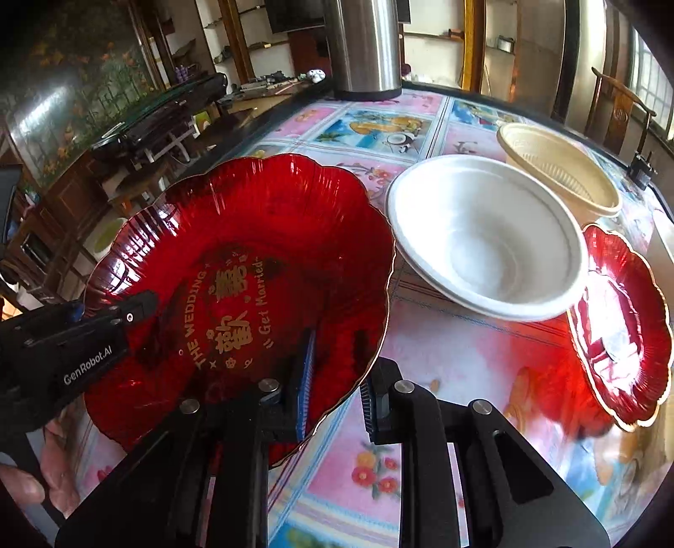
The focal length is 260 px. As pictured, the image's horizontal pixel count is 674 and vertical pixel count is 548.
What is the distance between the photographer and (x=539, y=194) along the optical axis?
5.21 inches

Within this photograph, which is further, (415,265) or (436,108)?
(436,108)

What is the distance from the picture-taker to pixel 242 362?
0.136 meters

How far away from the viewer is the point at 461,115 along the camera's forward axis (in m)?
0.311

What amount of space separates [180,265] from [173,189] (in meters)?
0.060

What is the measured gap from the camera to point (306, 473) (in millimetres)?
103

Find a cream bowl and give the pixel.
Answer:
(560, 169)

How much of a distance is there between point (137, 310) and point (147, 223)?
0.068 m

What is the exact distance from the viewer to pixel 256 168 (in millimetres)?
173

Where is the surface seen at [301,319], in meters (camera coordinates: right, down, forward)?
(-0.018, 0.025, 0.147)

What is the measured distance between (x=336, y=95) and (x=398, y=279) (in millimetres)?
392

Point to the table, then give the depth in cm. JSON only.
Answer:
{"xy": [379, 485], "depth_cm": 9.5}

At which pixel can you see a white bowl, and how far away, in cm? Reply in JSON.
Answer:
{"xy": [489, 236], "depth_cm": 16.9}

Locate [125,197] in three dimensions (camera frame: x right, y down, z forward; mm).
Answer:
(-1112, -422, 1010)

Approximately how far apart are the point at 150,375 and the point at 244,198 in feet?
0.475

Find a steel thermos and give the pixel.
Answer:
(362, 47)

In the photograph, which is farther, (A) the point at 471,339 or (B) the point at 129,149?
(B) the point at 129,149

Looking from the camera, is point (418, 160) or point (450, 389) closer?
point (450, 389)

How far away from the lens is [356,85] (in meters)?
0.349

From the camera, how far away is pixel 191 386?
0.424 ft

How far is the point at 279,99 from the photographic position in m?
1.848
